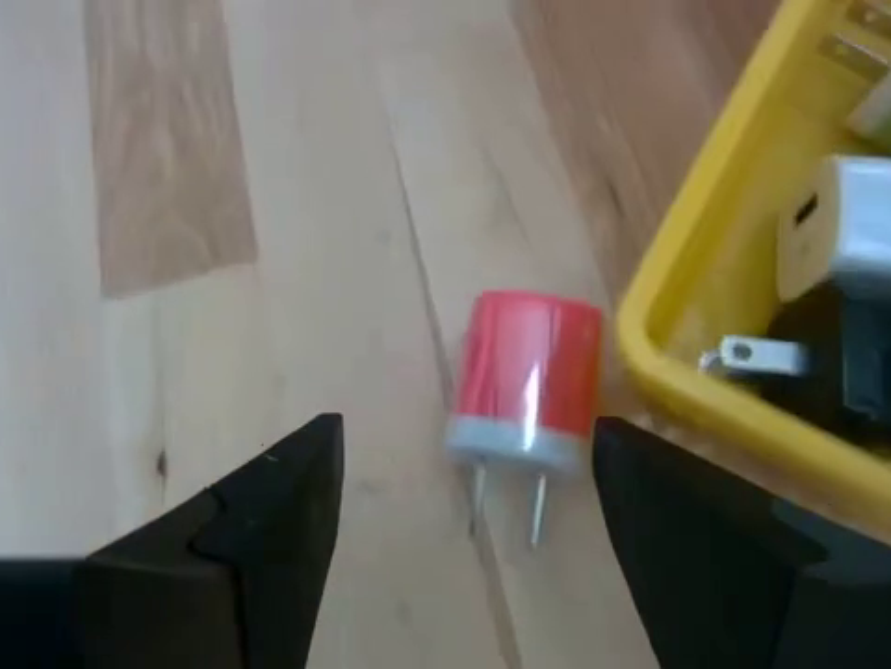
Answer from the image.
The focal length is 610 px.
1. Teleop check: in the wrist view, should I jog up or down to line up with the red plug located at (529,378), and how far?
up: 5 millimetres
2. How far should you strafe to line up with the red plug located at (529,378)?
right: 13 millimetres
3. What forward advance puts the fingertips level with the red plug located at (529,378)?
18 millimetres
